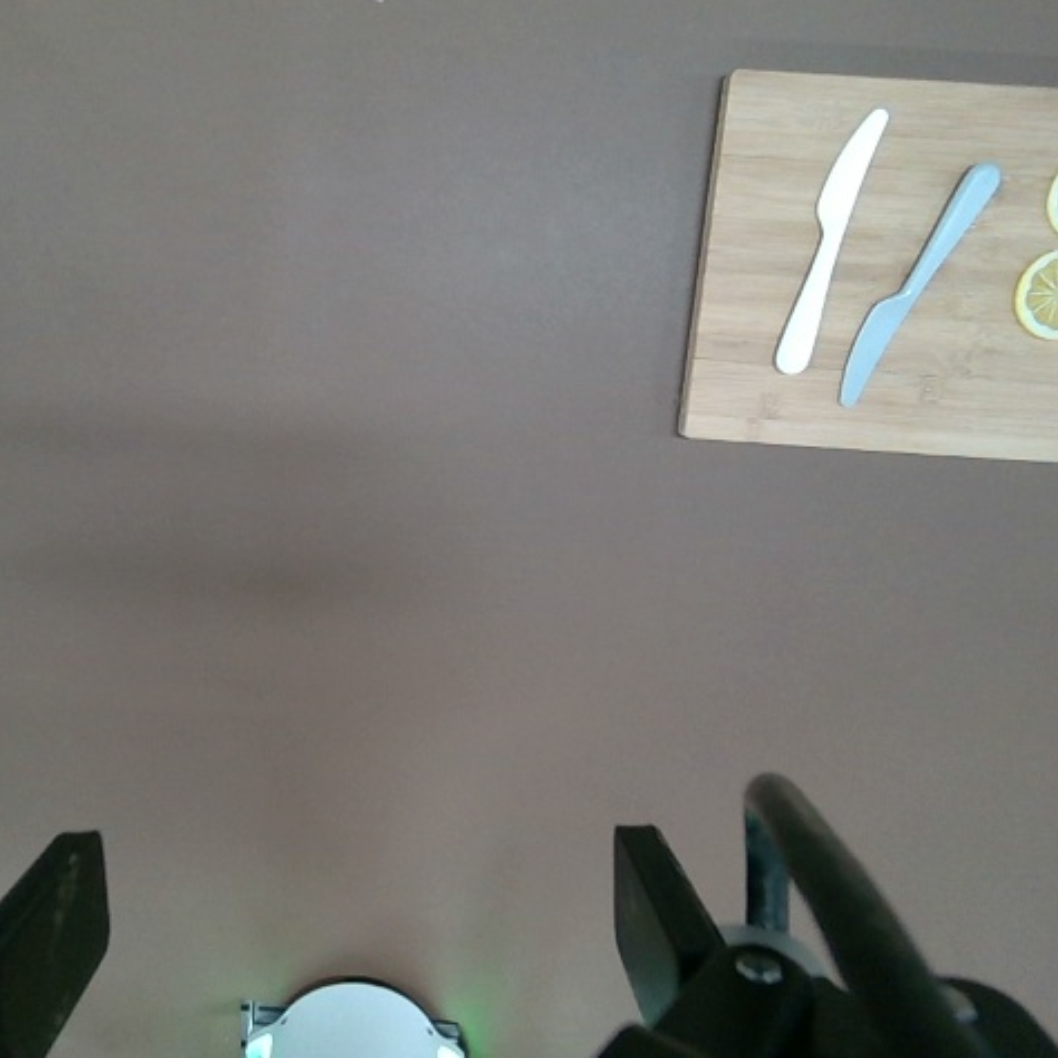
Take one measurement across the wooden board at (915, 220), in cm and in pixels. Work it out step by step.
Actual size ≈ 23.9 cm
Edges: (902, 450), (924, 82)
Size in the image = sqrt((924 - 902)^2 + (450 - 82)^2) = 369 px
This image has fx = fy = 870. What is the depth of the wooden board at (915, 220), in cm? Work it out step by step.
Distance from the camera = focal length * actual size / size in the image = 870 * 23.9 / 369 = 56.3 cm
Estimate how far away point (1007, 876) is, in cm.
69.3
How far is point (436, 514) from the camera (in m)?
0.63
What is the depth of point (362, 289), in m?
0.59
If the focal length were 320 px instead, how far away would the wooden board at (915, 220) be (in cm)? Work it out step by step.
Distance from the camera = focal length * actual size / size in the image = 320 * 23.9 / 369 = 20.7 cm
